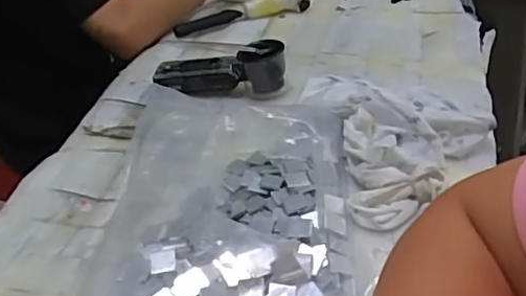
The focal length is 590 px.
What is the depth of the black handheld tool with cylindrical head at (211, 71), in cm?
72.9
